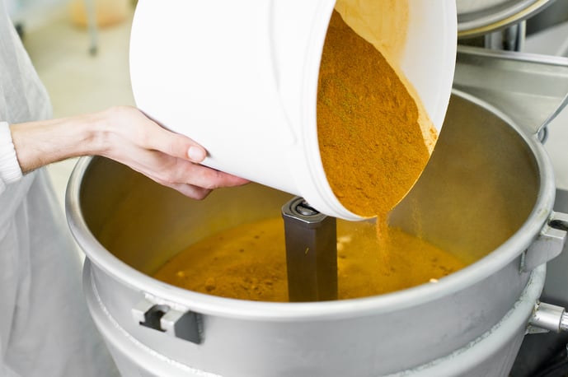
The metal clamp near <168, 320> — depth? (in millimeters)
Approximately 1177 mm.
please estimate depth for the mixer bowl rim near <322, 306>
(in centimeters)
Approximately 116.7 cm.
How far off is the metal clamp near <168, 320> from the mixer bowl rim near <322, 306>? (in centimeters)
Approximately 18.1 cm.
